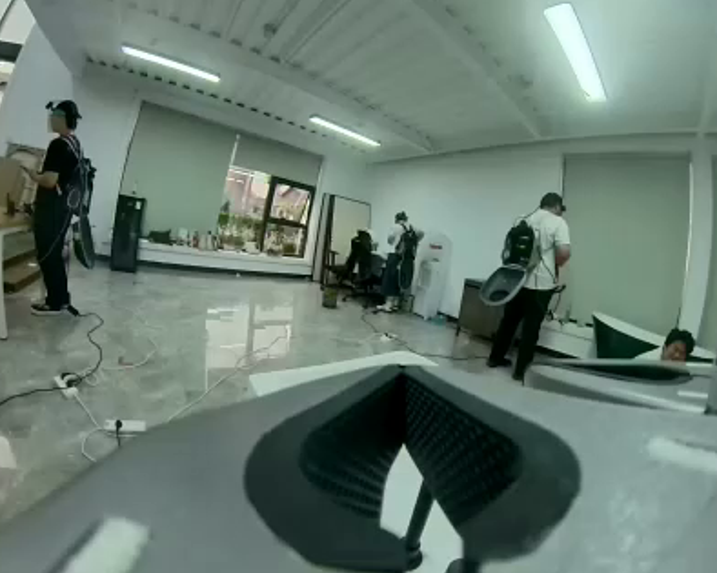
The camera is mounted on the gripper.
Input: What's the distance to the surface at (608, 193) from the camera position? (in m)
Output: Its depth is about 2.104 m.
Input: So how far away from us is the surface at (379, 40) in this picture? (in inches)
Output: That's 68.8 in.
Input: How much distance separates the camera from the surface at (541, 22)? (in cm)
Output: Looks like 105.3 cm.
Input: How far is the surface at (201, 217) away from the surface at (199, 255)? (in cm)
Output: ~59.7 cm
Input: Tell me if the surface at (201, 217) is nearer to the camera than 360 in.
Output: Yep.
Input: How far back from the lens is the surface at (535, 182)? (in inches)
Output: About 105.7 in from the camera.
